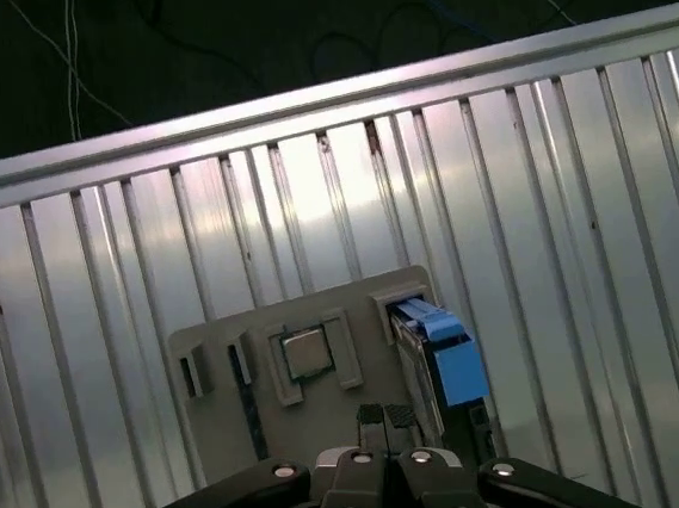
Give the depth of the small square processor chip located at (304, 354) relative to the camera. Give it in meters. Digits only.
0.357
Is the small square processor chip located at (304, 354) small enough across to fit a 0.06 m opening? Write 1 for yes and 0 for no.
1
